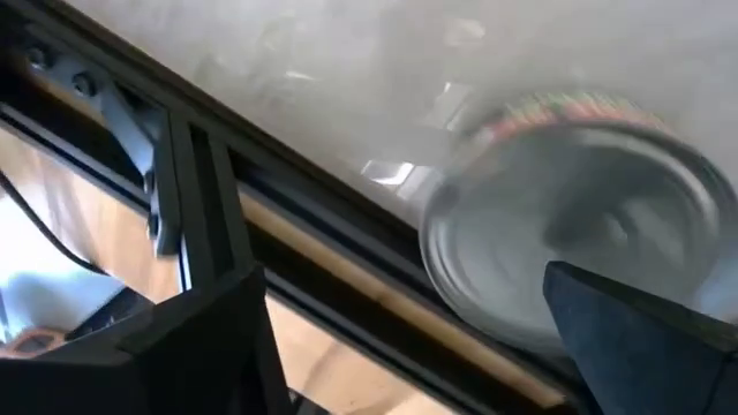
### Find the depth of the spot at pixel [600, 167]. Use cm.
about 10.2 centimeters

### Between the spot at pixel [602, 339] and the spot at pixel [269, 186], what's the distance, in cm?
about 13.1 centimeters

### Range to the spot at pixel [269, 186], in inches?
about 6.4 inches

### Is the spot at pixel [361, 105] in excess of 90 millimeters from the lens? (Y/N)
Y

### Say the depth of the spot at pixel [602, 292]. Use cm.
about 8.3 centimeters

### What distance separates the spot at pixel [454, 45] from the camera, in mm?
about 127 millimeters

